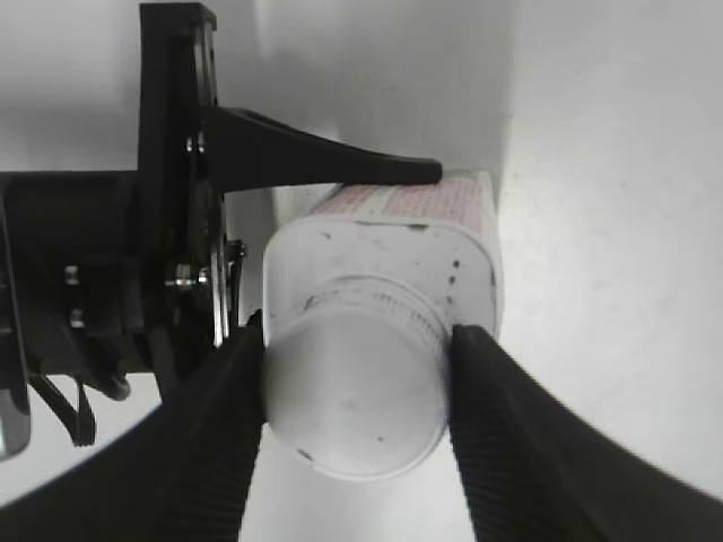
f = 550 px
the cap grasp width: 35 millimetres
